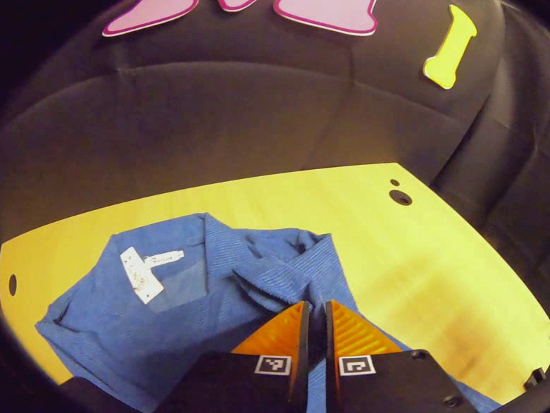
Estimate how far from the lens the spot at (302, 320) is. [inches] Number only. 4.2
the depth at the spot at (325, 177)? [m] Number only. 0.414
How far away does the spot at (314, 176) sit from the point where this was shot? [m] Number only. 0.411
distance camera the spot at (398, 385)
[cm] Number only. 4.2
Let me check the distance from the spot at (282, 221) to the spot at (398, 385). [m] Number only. 0.278
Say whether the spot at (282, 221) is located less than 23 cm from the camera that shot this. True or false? false
